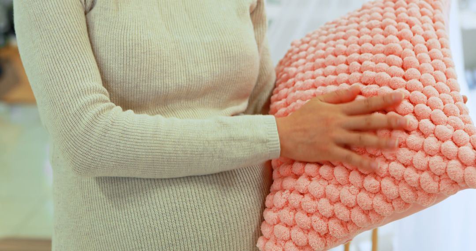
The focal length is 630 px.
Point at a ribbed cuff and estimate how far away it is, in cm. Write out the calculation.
Position in the image: (272, 137)
Edges: (269, 115), (275, 158)
Apparent span = √((275 − 269)² + (158 − 115)²) = 43 px
Physical span ≈ 6.0 cm
Depth = focal length × physical span ÷ apparent span = 630 × 6.0 ÷ 43 = 87.9 cm
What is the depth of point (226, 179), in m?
0.907
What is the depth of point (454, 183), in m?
0.776
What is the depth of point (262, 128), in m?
0.870
